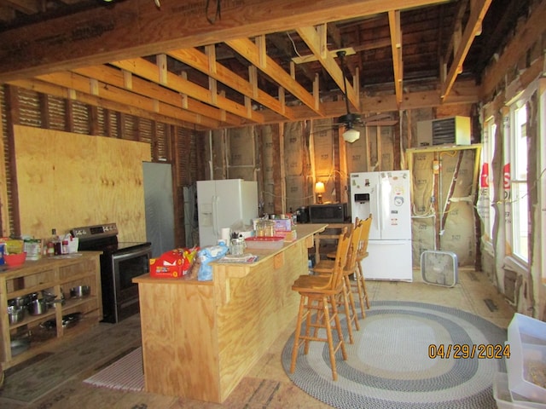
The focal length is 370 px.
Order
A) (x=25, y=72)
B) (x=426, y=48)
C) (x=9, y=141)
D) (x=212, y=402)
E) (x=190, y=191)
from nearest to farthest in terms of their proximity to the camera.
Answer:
(x=212, y=402) < (x=25, y=72) < (x=9, y=141) < (x=426, y=48) < (x=190, y=191)

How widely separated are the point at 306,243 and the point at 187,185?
10.3 feet

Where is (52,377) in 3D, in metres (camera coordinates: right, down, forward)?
(-1.80, 1.41, 3.01)

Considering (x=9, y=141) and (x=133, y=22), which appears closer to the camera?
(x=133, y=22)

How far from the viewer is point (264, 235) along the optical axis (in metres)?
3.31

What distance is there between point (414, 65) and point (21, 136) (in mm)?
5278

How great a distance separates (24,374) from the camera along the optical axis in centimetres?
309

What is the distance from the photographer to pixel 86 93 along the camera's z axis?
4316mm

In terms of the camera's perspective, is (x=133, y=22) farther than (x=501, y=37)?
No

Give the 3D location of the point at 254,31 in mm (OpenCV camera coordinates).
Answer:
(-122, -1152, 2443)

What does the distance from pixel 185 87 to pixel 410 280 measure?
4.12 m

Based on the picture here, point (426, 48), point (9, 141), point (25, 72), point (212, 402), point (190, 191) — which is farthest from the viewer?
point (190, 191)

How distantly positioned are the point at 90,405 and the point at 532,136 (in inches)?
164

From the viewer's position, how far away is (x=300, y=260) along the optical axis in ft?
14.5

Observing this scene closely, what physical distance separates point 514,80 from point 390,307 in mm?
2802

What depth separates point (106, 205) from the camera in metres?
4.87

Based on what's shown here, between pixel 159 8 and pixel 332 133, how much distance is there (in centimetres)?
431

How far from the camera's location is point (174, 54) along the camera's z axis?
3199 mm

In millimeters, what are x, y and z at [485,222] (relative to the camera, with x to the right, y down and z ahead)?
(3229, 278, 5586)

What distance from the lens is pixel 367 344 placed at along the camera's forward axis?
133 inches

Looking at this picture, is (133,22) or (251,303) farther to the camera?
(251,303)

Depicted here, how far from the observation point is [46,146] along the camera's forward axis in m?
4.15

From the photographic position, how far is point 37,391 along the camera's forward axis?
2807mm
